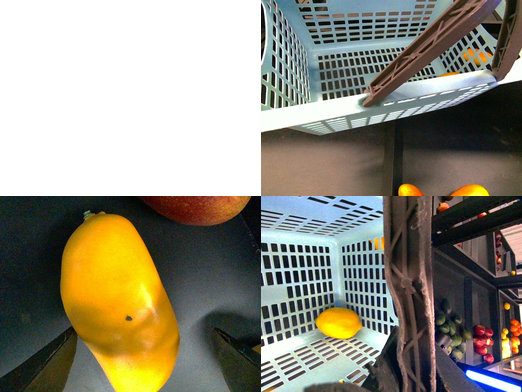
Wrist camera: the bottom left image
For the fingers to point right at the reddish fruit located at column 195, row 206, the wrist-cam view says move up.
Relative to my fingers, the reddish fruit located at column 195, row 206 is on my right.
